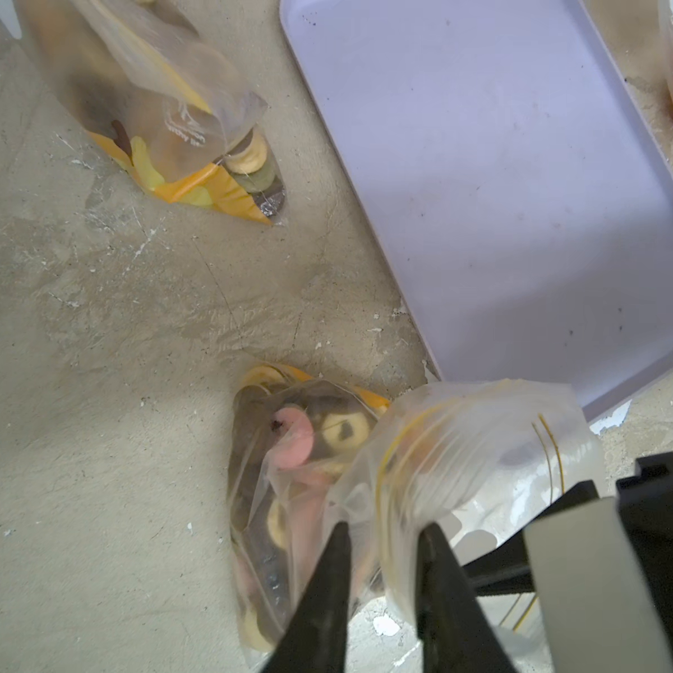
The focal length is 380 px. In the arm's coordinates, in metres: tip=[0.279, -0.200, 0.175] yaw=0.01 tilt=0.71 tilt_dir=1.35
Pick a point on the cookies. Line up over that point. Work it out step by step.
Cookies: at (297, 443)
Going straight down, the gripper lands at: (338, 469)
Offset right in the image ≈ -0.026 m
Offset up in the image ≈ 0.018 m
Image right, in the arm's axes = (cos(yaw), sin(yaw)) = (cos(0.01), sin(0.01)) = (1.000, 0.010)
Image up, in the arm's axes = (-sin(yaw), cos(yaw)) = (-0.010, 1.000)
Move = offset right * image right + offset up * image up = -0.026 * (1.000, 0.010) + 0.018 * (-0.010, 1.000) = (-0.026, 0.018) m
Target = tip + move = (0.279, -0.200) + (-0.026, 0.018) = (0.253, -0.182) m
Distance to move = sqrt((-0.026)^2 + 0.018^2) = 0.032 m
Lined up to begin with (within 0.02 m)? 0.032 >= 0.02, so no
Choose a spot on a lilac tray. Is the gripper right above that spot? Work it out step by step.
Lilac tray: at (491, 175)
Going straight down, the gripper lands at: (338, 469)
Offset right in the image ≈ 0.118 m
Offset up in the image ≈ 0.212 m
Image right, in the arm's axes = (cos(yaw), sin(yaw)) = (cos(0.01), sin(0.01)) = (1.000, 0.010)
Image up, in the arm's axes = (-sin(yaw), cos(yaw)) = (-0.010, 1.000)
Move = offset right * image right + offset up * image up = 0.118 * (1.000, 0.010) + 0.212 * (-0.010, 1.000) = (0.116, 0.213) m
Target = tip + move = (0.279, -0.200) + (0.116, 0.213) = (0.395, 0.013) m
Distance to move = sqrt(0.116^2 + 0.213^2) = 0.243 m
Lined up (within 0.02 m)? 0.243 >= 0.02, so no
